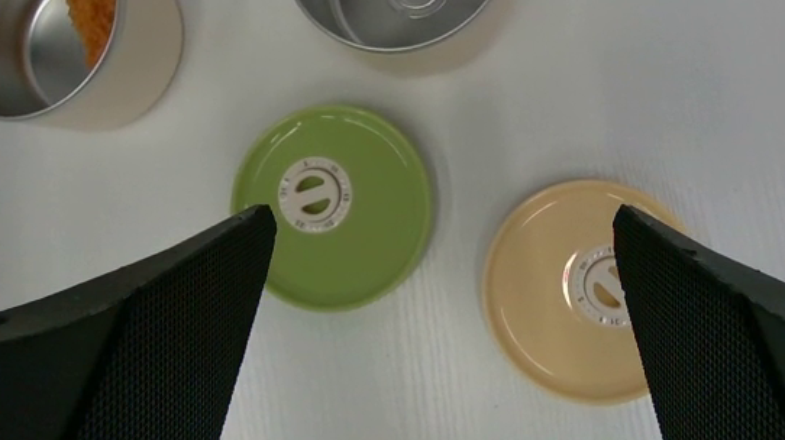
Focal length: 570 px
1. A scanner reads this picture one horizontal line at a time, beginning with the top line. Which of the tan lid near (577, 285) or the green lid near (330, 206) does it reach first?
The green lid.
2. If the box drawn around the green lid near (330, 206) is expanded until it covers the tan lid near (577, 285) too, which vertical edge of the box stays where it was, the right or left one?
Left.
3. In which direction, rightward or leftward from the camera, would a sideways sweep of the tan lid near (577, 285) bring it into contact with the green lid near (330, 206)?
Leftward.
